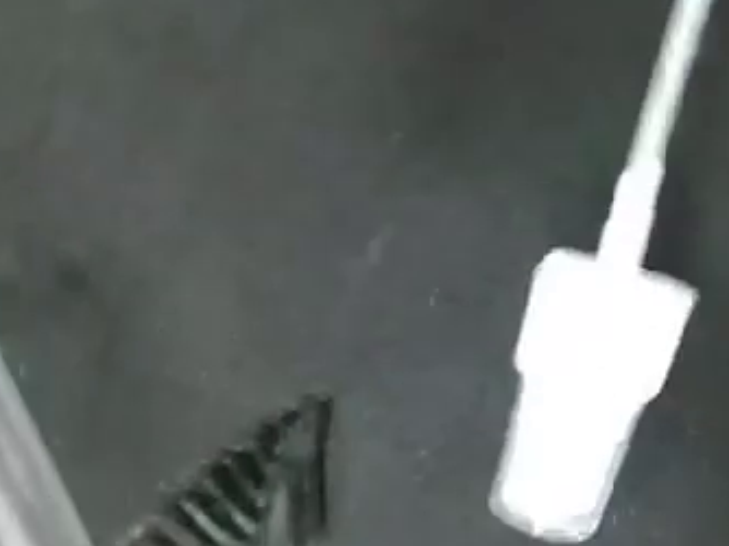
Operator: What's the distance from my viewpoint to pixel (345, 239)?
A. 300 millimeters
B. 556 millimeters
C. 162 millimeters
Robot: C.
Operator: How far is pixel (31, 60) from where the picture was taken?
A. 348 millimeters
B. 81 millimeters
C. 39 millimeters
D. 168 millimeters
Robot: D.
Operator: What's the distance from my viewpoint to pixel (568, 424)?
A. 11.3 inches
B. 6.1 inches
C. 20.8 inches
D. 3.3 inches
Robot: B.
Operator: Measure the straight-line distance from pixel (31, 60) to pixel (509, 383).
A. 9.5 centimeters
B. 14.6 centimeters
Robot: A.
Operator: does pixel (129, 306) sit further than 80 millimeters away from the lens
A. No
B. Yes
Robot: B.
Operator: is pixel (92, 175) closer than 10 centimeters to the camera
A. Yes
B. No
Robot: B.
